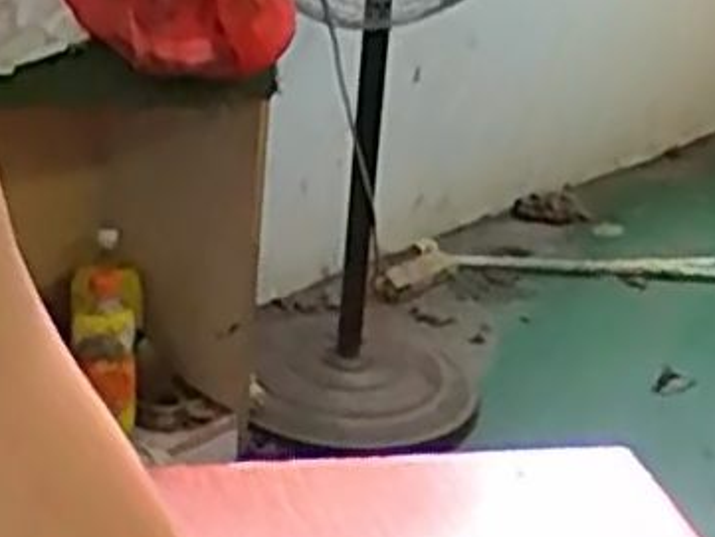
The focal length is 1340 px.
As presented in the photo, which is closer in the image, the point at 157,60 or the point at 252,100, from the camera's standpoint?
the point at 157,60

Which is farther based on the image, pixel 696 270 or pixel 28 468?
pixel 696 270

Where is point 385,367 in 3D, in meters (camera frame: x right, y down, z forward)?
(0.044, 0.158, 2.125)

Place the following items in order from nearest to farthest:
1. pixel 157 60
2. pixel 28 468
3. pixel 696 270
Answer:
pixel 28 468
pixel 157 60
pixel 696 270

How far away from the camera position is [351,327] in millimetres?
2161

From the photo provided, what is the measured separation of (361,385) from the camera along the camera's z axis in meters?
2.090

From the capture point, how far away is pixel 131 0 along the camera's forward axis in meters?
1.514

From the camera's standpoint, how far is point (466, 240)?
2.826 m

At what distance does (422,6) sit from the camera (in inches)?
77.02

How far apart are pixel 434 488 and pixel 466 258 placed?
6.217 feet

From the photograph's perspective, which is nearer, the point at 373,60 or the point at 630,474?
the point at 630,474

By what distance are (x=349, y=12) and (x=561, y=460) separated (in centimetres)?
102.7

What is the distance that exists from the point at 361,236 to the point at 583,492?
46.11 inches

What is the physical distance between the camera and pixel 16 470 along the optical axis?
10.55 inches

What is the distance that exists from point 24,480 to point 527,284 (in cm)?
249.7

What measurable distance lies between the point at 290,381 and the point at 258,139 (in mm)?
476

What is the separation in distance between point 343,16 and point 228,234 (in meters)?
0.346

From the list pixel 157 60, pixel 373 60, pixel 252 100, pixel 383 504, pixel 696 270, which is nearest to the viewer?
pixel 383 504

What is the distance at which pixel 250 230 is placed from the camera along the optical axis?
1808mm

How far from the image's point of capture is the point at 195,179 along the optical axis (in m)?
1.697

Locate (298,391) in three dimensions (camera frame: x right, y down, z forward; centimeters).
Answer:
(-9.3, 19.2, 209.0)

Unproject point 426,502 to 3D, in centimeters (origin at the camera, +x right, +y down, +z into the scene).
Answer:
(4.7, 15.9, 90.8)

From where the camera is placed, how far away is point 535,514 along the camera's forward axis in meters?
0.889
